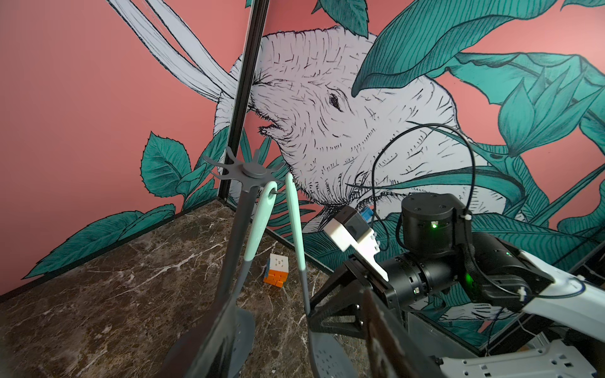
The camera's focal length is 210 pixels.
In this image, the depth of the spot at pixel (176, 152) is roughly 25 inches.
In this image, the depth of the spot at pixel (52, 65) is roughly 14 inches.
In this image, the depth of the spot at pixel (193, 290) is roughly 20 inches.
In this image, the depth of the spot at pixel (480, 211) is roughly 22 inches.
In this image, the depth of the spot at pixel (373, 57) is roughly 22 inches.
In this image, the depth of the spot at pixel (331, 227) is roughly 10 inches.
